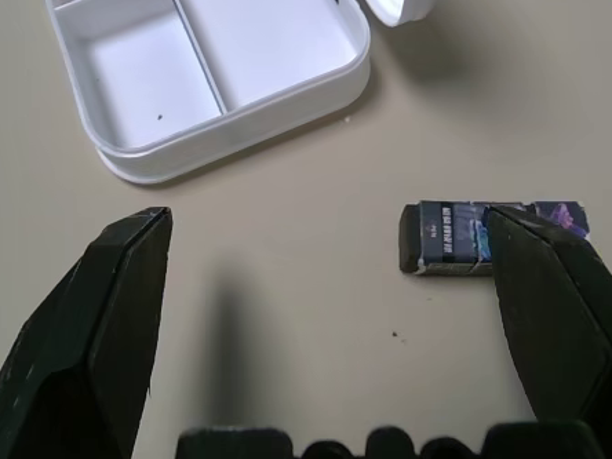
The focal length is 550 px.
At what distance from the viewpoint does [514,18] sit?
0.556ft

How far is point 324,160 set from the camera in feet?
0.504

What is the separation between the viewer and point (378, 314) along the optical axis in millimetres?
137

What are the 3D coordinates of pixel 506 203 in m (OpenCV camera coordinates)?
(0.052, -0.007, 0.143)

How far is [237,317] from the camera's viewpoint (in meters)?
0.138

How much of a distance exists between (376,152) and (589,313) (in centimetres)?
8.2

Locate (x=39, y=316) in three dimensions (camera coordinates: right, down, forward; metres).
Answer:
(-0.040, 0.013, 0.081)

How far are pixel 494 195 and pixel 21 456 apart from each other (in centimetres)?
12.3

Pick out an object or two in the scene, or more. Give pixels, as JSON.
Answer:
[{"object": "eraser", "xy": [480, 239]}]

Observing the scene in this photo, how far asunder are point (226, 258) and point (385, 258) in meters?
0.041

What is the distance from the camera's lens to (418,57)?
0.167 m

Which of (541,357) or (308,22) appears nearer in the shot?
(541,357)

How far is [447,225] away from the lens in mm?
135

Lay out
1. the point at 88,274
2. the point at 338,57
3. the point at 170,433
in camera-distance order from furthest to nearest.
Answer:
1. the point at 338,57
2. the point at 170,433
3. the point at 88,274

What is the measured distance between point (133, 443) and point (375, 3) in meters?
0.125

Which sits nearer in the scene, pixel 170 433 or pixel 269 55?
pixel 170 433

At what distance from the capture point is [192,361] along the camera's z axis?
13.5 centimetres

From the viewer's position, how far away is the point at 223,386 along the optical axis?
5.25 inches
